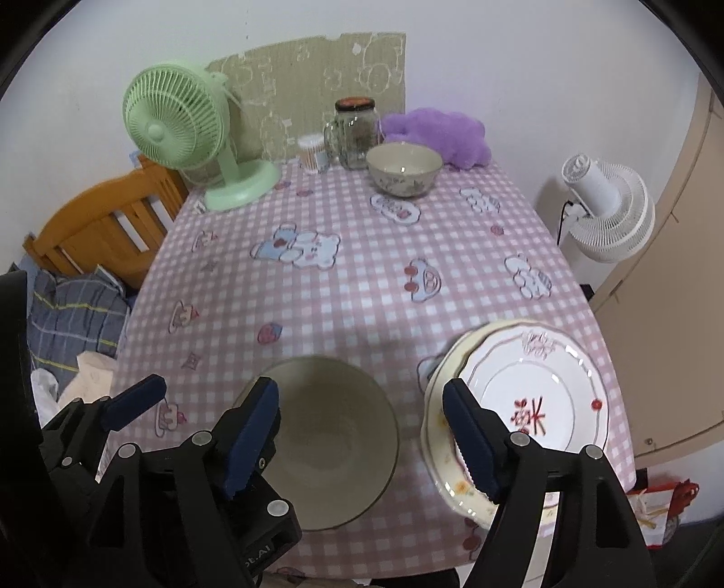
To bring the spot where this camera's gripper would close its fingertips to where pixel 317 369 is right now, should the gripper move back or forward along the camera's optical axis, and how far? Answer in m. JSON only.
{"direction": "forward", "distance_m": 0.074}

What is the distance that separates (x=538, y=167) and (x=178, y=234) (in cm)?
89.2

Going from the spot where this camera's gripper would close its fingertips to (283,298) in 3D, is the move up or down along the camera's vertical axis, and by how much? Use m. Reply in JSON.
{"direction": "up", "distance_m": 0.051}

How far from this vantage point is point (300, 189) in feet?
1.566

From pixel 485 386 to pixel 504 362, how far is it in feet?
0.102

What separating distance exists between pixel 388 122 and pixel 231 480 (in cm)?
60.4

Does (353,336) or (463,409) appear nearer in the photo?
(463,409)

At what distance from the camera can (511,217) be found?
16.09 inches

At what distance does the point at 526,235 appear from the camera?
0.384 m

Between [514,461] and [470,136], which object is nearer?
[514,461]

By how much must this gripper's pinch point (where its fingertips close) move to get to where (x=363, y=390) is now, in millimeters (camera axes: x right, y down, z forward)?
(1, 20, 62)

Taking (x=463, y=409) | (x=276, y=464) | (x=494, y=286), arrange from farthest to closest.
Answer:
(x=494, y=286), (x=276, y=464), (x=463, y=409)

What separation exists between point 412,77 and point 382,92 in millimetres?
74

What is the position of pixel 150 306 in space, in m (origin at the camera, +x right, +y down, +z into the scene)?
(-0.333, -0.006, 0.353)

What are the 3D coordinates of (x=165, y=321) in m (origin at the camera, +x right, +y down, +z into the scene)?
(-0.283, 0.017, 0.336)

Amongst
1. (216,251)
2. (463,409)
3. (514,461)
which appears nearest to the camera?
(514,461)

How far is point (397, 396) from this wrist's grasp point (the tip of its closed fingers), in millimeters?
152

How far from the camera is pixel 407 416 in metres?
0.257

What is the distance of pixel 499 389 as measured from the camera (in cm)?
23.4

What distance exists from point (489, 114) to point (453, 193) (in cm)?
27.9

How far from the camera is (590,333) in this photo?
282 millimetres

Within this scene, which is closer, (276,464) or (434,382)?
(276,464)

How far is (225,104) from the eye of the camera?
11.27 inches

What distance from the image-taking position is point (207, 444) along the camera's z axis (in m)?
0.068

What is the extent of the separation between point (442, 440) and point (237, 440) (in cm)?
18.1

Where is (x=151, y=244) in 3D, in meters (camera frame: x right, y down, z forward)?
(-0.659, -0.207, 0.687)

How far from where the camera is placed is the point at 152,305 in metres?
0.354
